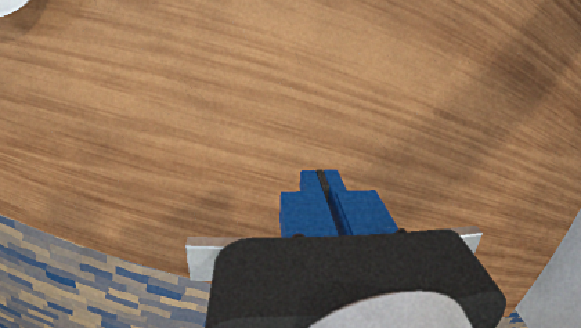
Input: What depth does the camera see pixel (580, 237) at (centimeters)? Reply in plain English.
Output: From the look of it, pixel (580, 237) is 36.8 cm from the camera.
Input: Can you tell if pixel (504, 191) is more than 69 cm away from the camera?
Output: no
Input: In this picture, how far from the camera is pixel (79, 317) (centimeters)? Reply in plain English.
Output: The scene depth at pixel (79, 317) is 129.0 cm.
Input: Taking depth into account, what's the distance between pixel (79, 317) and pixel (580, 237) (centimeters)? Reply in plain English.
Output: The estimated distance from pixel (580, 237) to pixel (79, 317) is 178.3 cm.
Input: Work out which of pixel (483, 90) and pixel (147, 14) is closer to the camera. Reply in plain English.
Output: Of pixel (483, 90) and pixel (147, 14), the lower depth value goes to pixel (147, 14).
